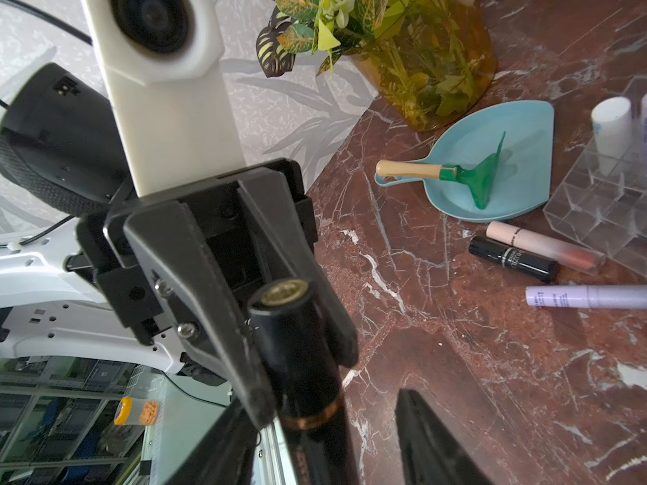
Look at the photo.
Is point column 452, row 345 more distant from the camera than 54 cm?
no
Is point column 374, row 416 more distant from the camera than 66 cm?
no
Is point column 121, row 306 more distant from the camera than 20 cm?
no
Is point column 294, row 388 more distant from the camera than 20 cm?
no
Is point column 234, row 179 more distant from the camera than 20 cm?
no
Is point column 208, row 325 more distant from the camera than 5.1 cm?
yes
